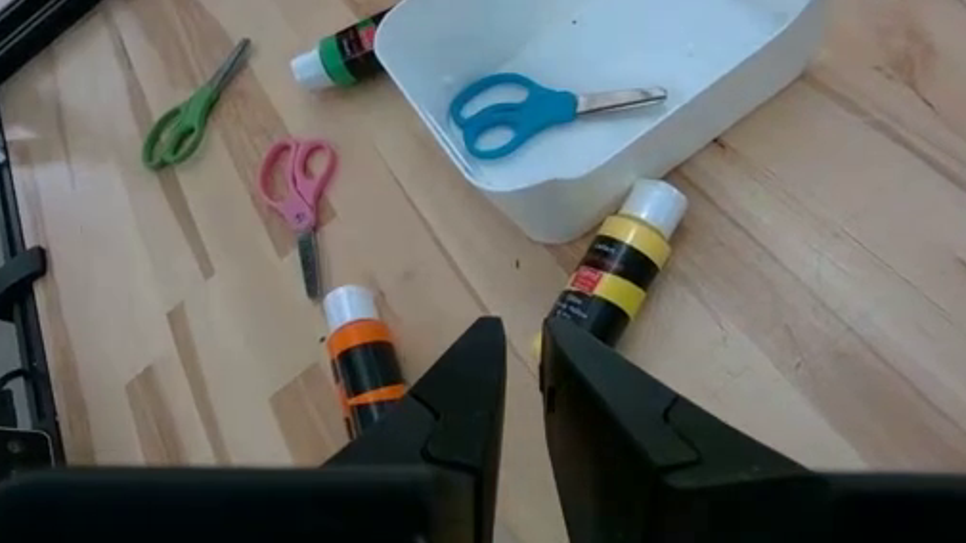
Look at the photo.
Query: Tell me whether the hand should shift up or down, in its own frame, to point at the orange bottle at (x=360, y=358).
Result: Down
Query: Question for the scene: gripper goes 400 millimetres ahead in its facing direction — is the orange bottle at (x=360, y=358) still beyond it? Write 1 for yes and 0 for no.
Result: 0
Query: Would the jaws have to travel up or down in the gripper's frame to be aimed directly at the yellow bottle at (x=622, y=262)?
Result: Down
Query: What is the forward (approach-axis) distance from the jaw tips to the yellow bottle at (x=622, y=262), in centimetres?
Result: Approx. 16.0 centimetres
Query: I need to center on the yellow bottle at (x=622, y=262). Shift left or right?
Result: Right
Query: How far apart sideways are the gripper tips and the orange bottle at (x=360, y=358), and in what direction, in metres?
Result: 0.063 metres to the left
